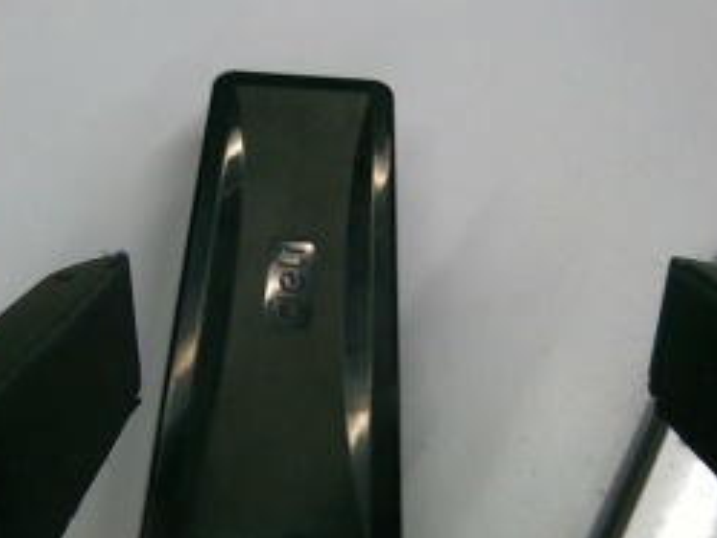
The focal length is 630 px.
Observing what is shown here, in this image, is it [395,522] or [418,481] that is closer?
[395,522]

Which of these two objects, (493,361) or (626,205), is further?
(626,205)

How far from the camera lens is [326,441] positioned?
126 mm

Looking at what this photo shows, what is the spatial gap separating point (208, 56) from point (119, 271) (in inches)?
5.27

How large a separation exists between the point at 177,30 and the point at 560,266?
0.15 meters

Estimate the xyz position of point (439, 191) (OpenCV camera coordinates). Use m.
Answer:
(0.024, -0.024, 0.190)

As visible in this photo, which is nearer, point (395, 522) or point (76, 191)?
point (395, 522)

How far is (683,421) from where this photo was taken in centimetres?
9.4

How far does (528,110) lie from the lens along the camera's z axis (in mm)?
208

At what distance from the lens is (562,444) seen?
160 mm

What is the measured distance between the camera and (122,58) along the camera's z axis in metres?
0.20

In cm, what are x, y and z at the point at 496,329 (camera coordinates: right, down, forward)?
(3.8, 1.6, 17.2)

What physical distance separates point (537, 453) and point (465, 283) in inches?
1.90

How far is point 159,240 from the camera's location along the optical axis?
0.17 meters

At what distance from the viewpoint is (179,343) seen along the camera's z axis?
13.2 centimetres

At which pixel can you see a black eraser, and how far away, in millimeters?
(286,335), 135 millimeters

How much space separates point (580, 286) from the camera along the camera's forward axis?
181mm

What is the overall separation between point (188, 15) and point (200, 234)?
108mm
